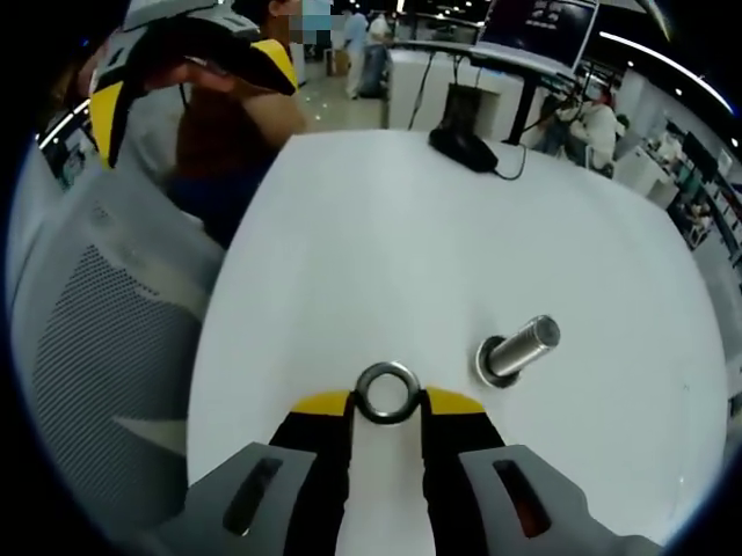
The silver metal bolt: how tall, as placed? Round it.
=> The silver metal bolt stands 7 cm high.
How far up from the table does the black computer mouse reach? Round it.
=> In this pose, the height of the black computer mouse is 3 cm.
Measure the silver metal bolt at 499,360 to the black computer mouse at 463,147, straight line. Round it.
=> Between the silver metal bolt at 499,360 and the black computer mouse at 463,147, the distance is 28 cm.
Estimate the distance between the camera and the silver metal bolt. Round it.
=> Judging by eye, the silver metal bolt is 13 cm from the camera.
